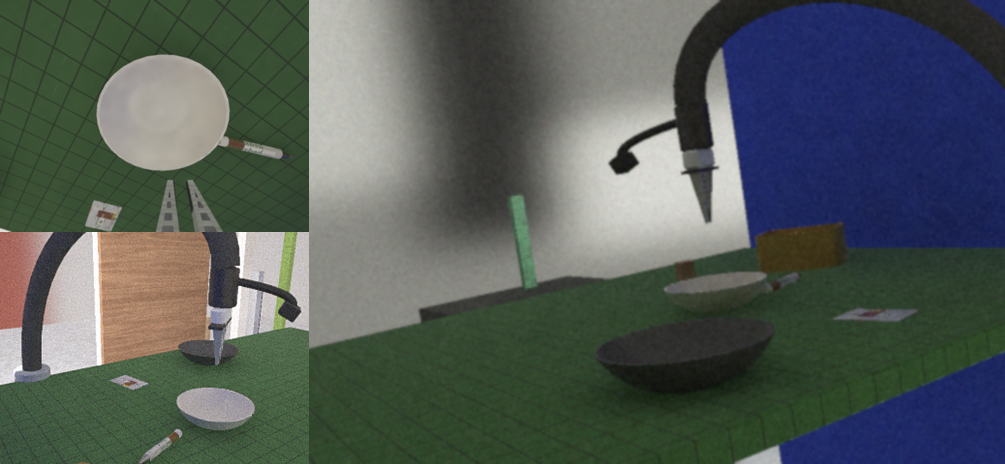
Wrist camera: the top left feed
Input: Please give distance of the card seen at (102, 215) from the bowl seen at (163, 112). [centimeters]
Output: Around 25.5 centimeters, point to point.
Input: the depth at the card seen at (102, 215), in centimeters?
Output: It's roughly 35.0 centimeters from the lens.
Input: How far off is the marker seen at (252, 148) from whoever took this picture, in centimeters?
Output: It's about 25.1 centimeters away.
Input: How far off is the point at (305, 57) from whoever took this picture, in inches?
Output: Estimated at 8.1 inches.
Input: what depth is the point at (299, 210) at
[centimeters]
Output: Estimated at 33.7 centimeters.
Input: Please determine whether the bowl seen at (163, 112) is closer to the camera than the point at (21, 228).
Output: yes
